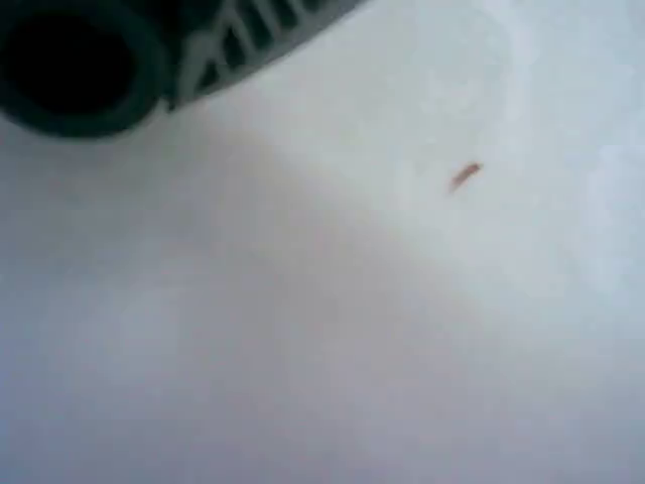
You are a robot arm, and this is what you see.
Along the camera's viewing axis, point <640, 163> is 0.126 m out.
